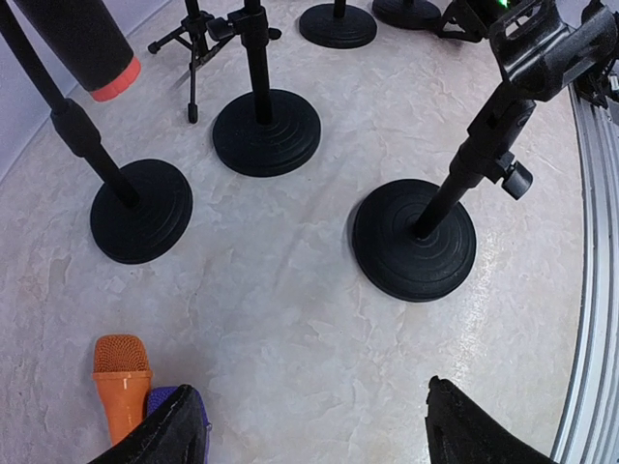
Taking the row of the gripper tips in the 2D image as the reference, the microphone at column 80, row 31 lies above it.
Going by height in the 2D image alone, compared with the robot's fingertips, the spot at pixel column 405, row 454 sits lower.
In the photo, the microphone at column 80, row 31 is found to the left of the gripper.
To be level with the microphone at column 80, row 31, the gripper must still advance 3.1 in.
